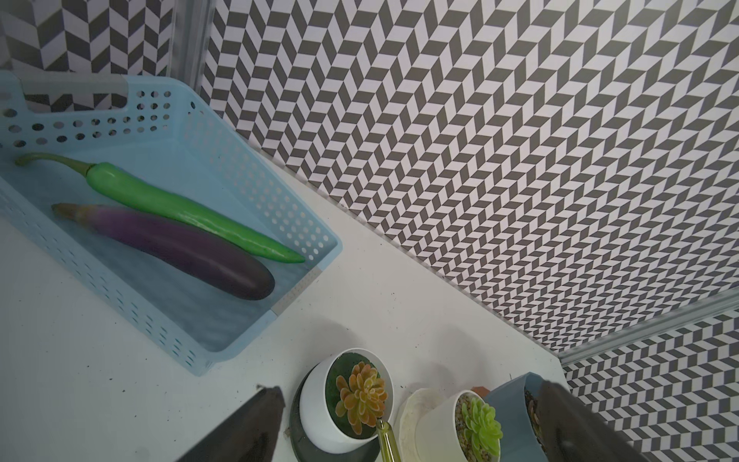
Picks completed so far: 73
Depth to the eggplant located at (x=187, y=253), please. Give it in centimeters. Answer: 28.8
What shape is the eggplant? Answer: Long and slender, slightly curved
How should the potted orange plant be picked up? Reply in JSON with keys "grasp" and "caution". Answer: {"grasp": "hold the white pot by its sides", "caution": "keep it upright and avoid squeezing the leaves"}
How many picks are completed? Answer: 73 picks
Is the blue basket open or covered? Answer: The blue basket is open at the top.
Pixel (x=477, y=179) is how far from the camera (centimeters)? Answer: 52.2
